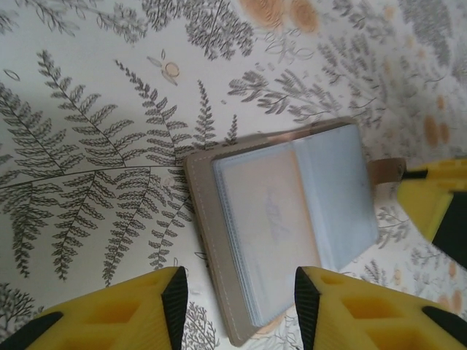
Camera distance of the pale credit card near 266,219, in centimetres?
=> The camera is 16.1 cm from the pale credit card near 266,219.
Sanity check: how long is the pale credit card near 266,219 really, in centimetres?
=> Probably 9.3 cm.
